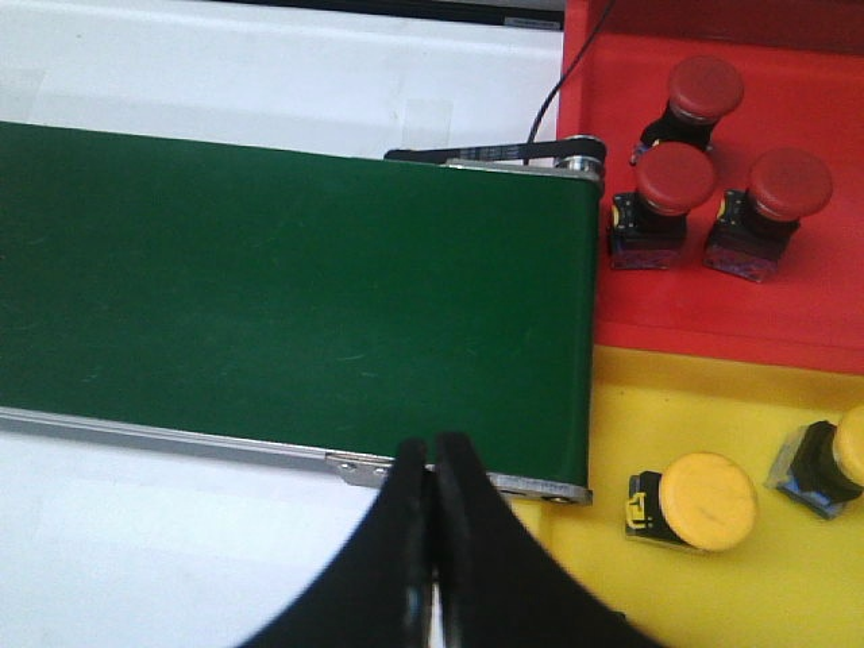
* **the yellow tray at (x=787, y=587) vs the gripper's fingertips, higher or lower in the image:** lower
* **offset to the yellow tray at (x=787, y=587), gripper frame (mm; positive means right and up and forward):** 166, -164, 154
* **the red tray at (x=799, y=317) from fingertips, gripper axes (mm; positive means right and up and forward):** 201, -64, 249
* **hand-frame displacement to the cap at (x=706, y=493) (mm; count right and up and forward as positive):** 106, -90, 125
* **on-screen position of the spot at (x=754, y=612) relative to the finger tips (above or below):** below
